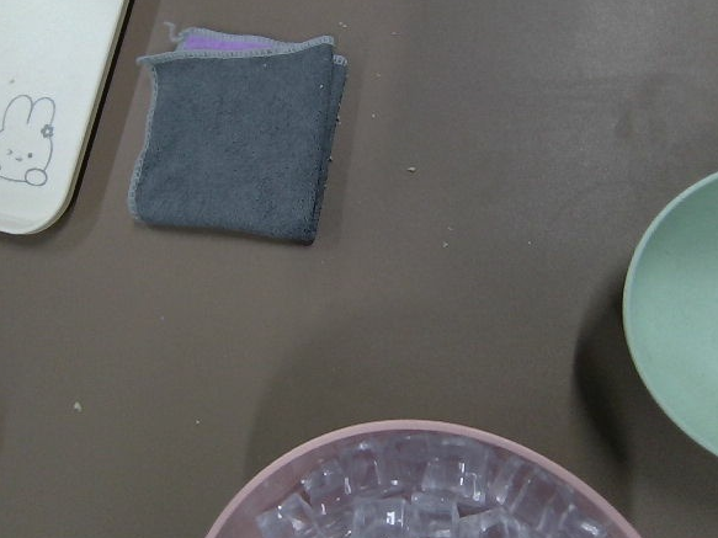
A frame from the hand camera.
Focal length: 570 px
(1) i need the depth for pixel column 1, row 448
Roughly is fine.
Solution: 367 mm.
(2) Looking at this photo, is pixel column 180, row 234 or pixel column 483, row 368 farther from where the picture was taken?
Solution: Pixel column 180, row 234.
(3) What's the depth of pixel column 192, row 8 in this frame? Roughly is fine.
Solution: 387 mm.
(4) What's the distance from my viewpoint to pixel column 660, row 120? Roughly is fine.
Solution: 314 mm.
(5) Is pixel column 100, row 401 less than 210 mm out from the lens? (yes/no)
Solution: No.
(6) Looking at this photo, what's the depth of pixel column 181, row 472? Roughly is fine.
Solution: 340 mm.
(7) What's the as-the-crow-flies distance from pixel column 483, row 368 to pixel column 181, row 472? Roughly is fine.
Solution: 189 mm.
